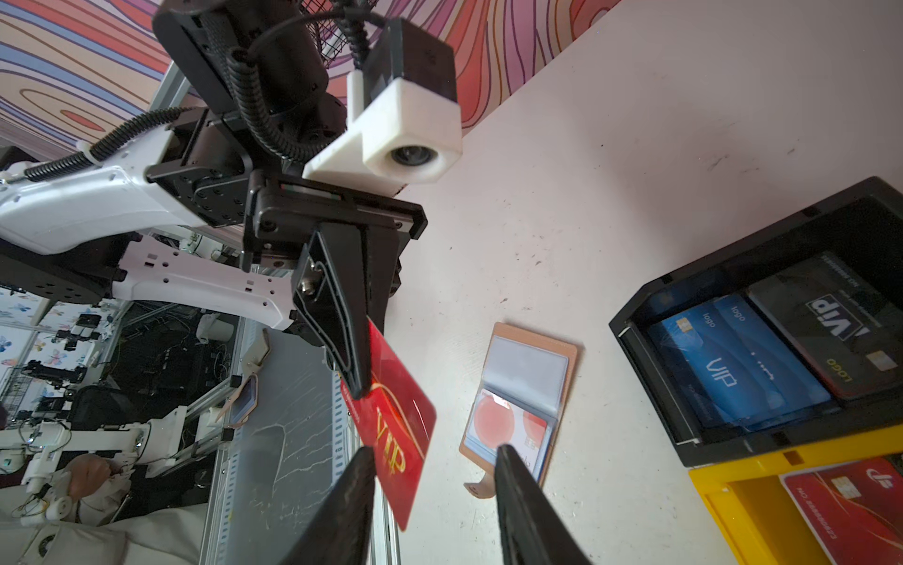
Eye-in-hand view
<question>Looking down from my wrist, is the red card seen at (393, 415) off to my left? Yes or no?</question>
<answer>yes</answer>
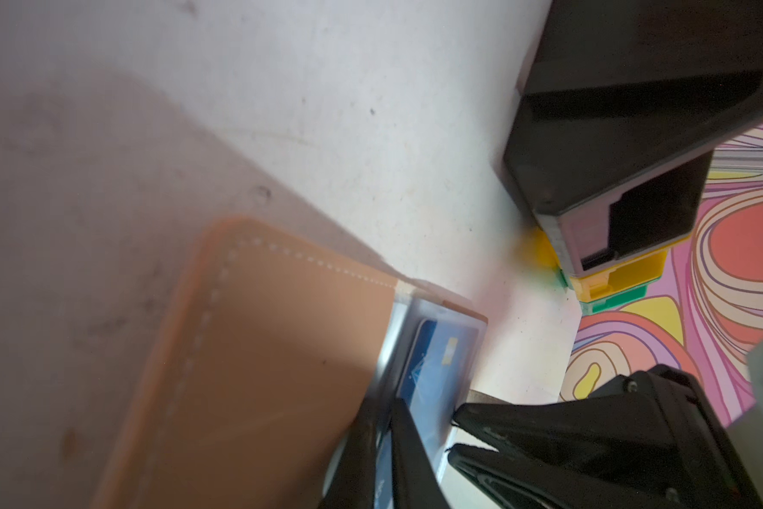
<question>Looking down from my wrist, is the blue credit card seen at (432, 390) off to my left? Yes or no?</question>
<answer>no</answer>
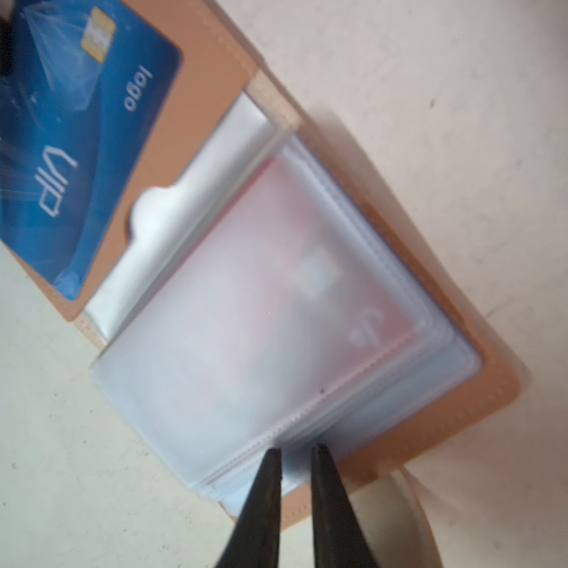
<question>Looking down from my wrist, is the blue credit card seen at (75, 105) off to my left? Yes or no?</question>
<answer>yes</answer>
